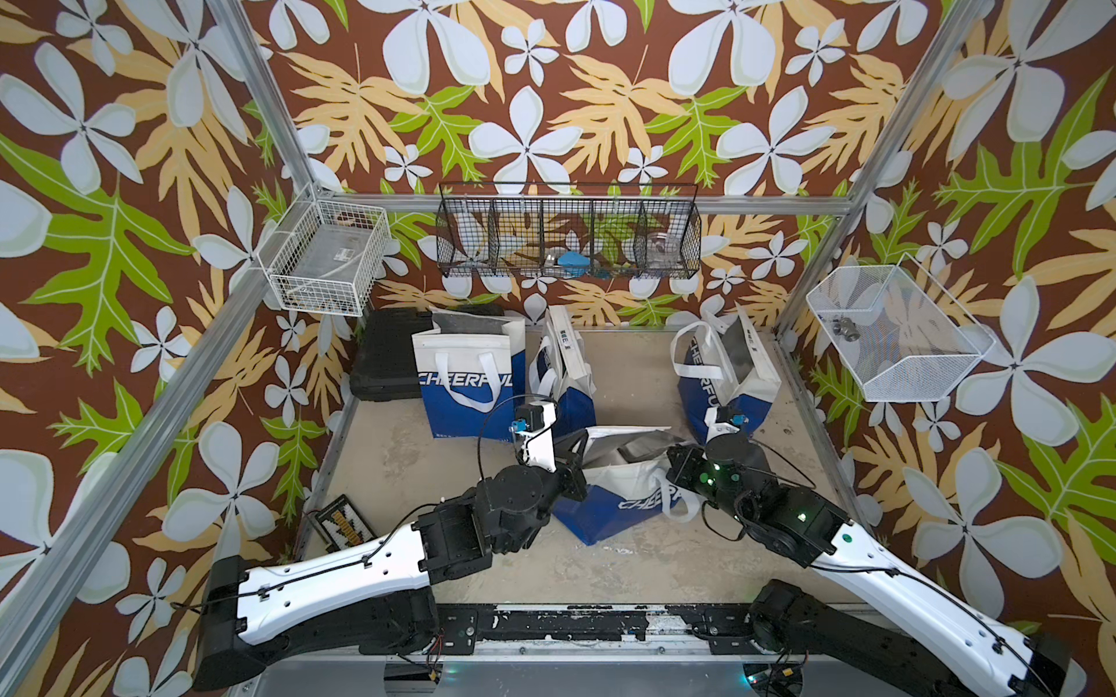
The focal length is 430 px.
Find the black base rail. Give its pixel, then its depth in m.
(460, 629), 0.757 m
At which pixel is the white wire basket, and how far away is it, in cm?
(326, 266), 85.8 cm
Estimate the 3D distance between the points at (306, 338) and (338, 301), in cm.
20.4
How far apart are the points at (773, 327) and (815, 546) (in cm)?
91.7
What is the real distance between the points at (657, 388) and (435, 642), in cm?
73.6
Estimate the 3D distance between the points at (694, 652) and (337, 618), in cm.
60.0
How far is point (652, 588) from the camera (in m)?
0.81
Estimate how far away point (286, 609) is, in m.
0.42
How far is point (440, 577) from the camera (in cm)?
49.1
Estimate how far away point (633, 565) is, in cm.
83.6
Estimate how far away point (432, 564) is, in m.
0.47
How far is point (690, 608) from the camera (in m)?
0.79
